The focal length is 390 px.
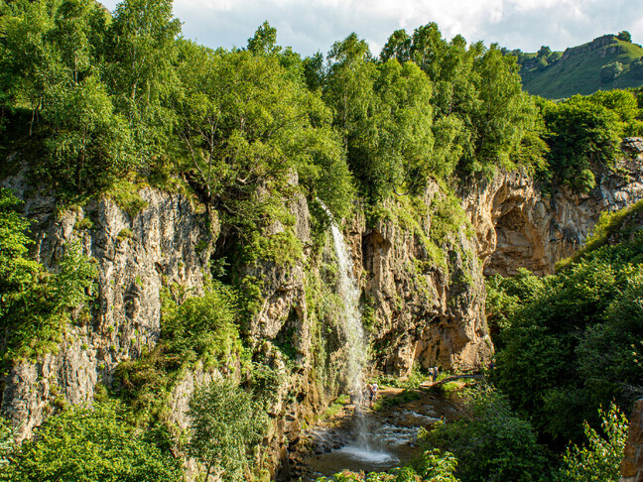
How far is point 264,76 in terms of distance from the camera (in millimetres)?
20894

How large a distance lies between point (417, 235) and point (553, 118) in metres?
33.3

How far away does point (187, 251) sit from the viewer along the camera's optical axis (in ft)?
59.3

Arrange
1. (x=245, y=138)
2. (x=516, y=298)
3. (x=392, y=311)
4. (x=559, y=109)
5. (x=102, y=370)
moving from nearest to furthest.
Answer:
(x=102, y=370) < (x=245, y=138) < (x=392, y=311) < (x=516, y=298) < (x=559, y=109)

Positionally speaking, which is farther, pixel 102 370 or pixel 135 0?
pixel 135 0

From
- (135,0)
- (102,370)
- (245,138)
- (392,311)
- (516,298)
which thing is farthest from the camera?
(516,298)

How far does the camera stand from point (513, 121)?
43.2 meters

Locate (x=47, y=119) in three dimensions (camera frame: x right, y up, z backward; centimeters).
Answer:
(-1152, 510, -1623)

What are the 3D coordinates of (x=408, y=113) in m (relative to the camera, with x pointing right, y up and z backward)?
(6.86, 10.10, -31.23)

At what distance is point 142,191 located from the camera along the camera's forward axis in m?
16.7

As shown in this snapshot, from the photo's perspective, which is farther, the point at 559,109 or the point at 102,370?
the point at 559,109

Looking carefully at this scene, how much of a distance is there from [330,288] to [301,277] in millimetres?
4801

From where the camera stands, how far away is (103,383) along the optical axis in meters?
14.0

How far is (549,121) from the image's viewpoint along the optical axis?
52.2m

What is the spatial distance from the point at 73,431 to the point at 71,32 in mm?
15612

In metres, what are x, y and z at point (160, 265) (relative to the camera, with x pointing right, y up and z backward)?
(-6.97, -1.05, -16.81)

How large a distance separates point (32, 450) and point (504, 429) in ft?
48.3

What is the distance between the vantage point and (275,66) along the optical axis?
2139cm

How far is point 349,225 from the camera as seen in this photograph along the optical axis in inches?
1123

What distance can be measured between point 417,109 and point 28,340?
3059cm

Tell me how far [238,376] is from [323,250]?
10.4 meters

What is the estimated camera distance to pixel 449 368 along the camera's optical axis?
34.6m

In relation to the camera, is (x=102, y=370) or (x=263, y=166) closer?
(x=102, y=370)
